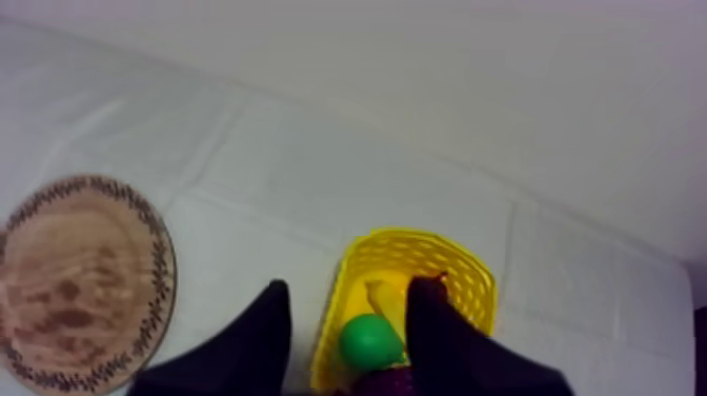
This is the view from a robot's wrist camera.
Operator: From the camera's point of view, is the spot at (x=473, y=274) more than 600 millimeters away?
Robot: no
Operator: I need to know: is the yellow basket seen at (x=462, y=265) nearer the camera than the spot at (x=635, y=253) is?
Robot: yes
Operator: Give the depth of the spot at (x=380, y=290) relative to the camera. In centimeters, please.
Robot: The spot at (x=380, y=290) sits about 49.1 centimeters away.
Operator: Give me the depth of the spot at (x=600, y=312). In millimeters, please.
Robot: About 538 millimeters.
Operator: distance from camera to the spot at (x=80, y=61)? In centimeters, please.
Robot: Its depth is about 56.1 centimeters.
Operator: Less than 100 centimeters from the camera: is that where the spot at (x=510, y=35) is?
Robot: yes
